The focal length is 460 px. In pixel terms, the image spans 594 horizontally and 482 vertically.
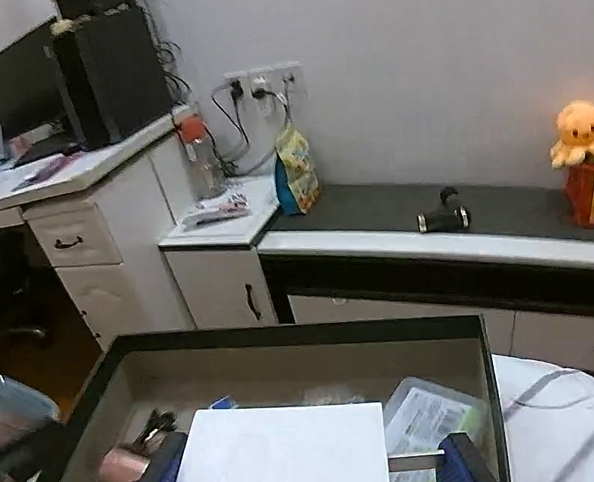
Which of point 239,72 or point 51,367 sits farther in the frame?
point 51,367

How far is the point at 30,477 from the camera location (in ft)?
0.422

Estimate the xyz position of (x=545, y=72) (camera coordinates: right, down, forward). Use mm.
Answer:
(625, -466, 1017)

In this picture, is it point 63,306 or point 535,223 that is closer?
point 535,223

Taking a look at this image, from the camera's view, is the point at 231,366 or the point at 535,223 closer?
the point at 231,366

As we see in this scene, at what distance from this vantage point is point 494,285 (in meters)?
0.987

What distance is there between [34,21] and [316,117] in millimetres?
1189

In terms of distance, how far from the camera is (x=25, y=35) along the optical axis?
1.284 meters

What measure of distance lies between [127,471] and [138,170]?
1.070 m

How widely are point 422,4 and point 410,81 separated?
0.726 ft

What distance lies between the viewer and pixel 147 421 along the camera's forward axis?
32.4 centimetres

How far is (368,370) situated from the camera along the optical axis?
0.996 feet

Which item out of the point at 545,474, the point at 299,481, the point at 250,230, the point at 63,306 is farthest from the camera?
the point at 63,306

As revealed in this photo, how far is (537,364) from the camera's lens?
304 mm

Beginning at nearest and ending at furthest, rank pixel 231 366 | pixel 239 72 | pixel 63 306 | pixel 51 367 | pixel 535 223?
pixel 231 366, pixel 535 223, pixel 239 72, pixel 51 367, pixel 63 306

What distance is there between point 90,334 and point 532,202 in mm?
1654

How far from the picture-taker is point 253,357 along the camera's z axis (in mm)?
322

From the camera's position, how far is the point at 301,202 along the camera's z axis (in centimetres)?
128.1

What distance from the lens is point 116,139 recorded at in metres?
1.194

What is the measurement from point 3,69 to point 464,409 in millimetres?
1825

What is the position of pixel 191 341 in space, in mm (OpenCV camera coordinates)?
(-78, 73, 330)

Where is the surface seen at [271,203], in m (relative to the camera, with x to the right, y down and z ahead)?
(-0.072, -0.105, 1.290)

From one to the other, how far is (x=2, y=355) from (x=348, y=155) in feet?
5.582
